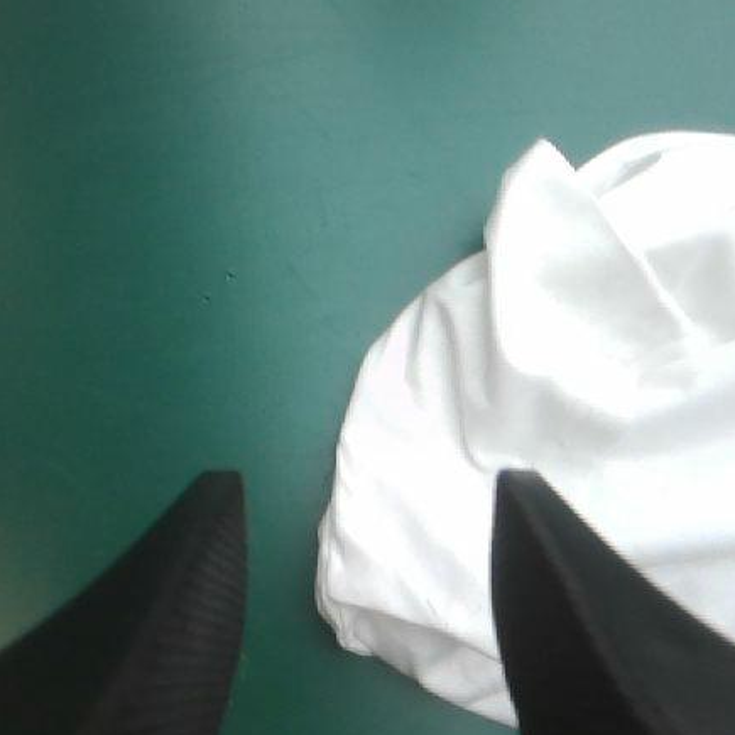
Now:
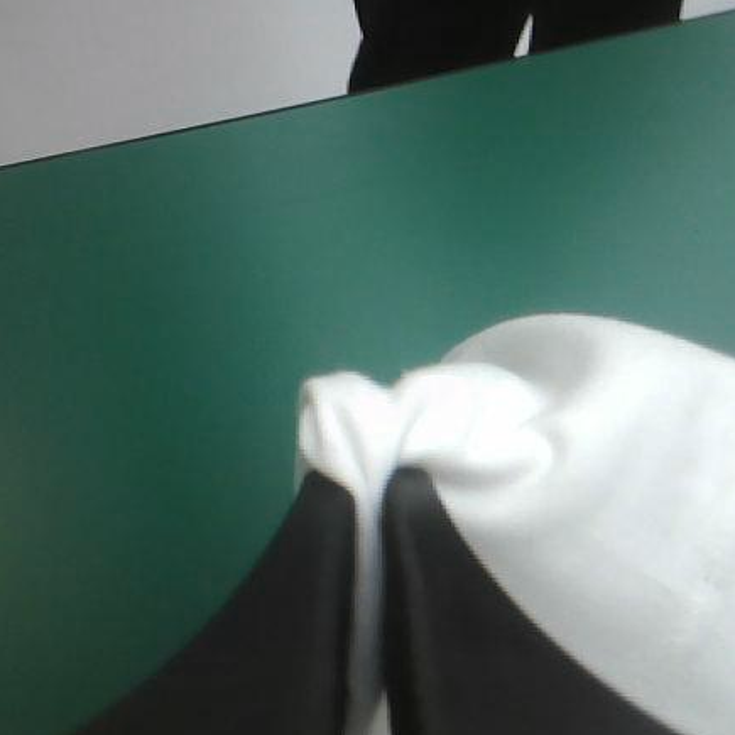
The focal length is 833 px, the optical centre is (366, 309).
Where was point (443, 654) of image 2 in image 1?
on the gripper
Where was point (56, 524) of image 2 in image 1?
out of view
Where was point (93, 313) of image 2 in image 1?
out of view
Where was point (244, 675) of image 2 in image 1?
on the gripper
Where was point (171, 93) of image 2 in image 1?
out of view
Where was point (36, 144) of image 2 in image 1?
out of view
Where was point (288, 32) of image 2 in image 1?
out of view
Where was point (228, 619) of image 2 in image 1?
on the gripper
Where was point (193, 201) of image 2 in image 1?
out of view
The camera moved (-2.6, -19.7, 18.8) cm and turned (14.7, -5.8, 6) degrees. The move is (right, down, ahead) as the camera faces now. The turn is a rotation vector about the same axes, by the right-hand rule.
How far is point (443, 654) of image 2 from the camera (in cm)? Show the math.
In image 1: it moves with the camera, so can't triangulate
Depth by eye ~ 7.3 cm
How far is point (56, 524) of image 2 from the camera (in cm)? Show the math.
In image 1: out of view, so can't triangulate
Depth by eye ~ 27.4 cm
